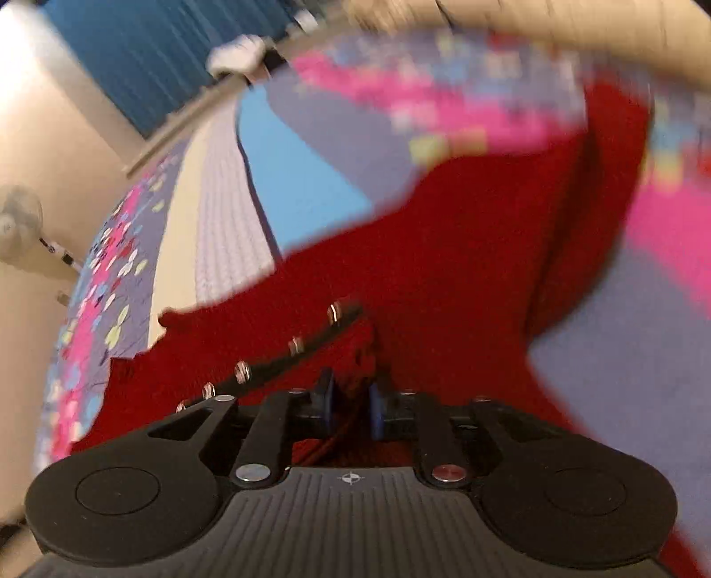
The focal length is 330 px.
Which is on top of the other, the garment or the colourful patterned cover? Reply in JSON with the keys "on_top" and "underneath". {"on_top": "garment", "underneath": "colourful patterned cover"}
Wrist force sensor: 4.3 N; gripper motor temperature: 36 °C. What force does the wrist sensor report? The wrist sensor reports a force of 4.3 N.
Estimate the distance between the camera and the red sweater at (x=444, y=276). In inches, please. Its depth is about 7.0 inches.
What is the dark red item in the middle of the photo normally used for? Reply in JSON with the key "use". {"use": "wearing as clothing"}
Find the distance between the red sweater at (x=444, y=276) and the bedspread at (x=293, y=177). In inches, please. ~11.6 inches
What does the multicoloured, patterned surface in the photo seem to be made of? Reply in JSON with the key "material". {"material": "fabric"}
